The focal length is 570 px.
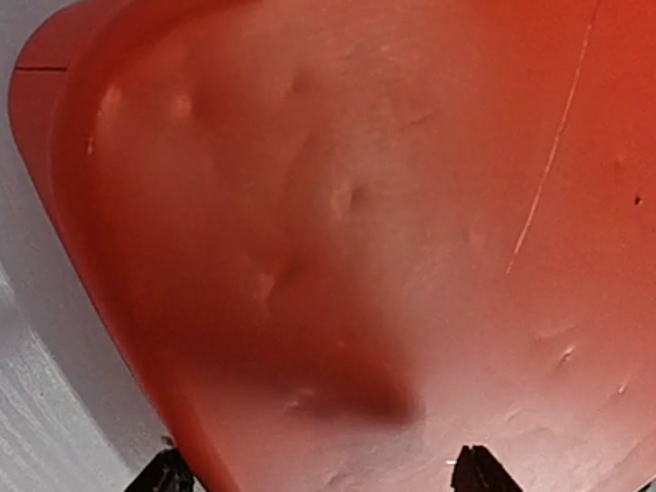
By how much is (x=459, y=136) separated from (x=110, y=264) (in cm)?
4.9

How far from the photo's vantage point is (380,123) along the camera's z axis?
0.07 m

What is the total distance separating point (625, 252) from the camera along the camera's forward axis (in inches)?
4.05

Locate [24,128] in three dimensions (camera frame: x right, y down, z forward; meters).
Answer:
(-0.054, -0.020, 0.089)

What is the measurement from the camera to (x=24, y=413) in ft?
0.38

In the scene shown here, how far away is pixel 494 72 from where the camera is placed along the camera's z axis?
74 millimetres

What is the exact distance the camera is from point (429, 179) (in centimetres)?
7.7

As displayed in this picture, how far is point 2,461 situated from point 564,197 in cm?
13.5

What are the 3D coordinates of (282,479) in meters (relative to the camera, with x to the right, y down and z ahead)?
(-0.007, 0.039, 0.089)

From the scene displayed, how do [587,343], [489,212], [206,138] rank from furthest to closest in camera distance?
[587,343]
[489,212]
[206,138]

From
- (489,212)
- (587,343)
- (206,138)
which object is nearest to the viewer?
(206,138)

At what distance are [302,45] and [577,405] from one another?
101mm

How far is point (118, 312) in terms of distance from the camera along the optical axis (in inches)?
2.64

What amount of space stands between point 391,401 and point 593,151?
54 millimetres

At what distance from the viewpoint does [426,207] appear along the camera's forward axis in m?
0.08

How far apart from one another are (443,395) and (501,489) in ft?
0.07

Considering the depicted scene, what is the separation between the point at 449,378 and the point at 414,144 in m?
0.04

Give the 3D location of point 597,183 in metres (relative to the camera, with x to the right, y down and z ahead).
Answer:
(0.048, -0.010, 0.092)

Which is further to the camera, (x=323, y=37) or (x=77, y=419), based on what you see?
(x=77, y=419)

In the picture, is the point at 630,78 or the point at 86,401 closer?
the point at 630,78

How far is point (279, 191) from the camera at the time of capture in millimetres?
68

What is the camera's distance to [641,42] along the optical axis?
0.08 metres
